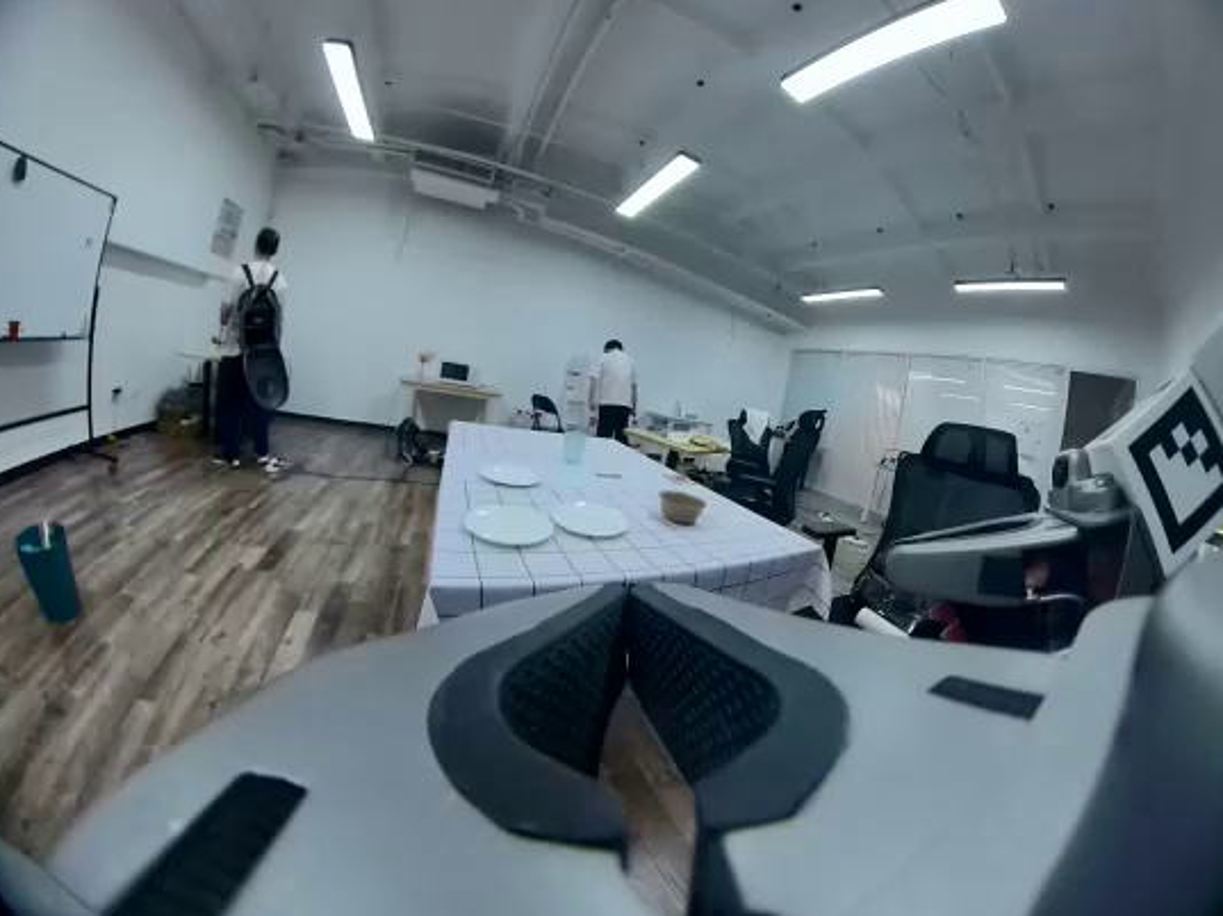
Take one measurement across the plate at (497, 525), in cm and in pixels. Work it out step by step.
Actual size ~ 14.7 cm
Edges: (465, 526), (552, 526)
Size in pixels = 552 - 465 = 87 px
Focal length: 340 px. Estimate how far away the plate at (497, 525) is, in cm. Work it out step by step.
Depth = focal length * actual size / size in pixels = 340 * 14.7 / 87 = 57.4 cm
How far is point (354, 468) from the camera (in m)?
2.378
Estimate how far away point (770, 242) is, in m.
4.925
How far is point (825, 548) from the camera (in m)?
1.013
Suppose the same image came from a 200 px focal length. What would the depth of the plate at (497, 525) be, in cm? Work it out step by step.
Depth = focal length * actual size / size in pixels = 200 * 14.7 / 87 = 33.8 cm
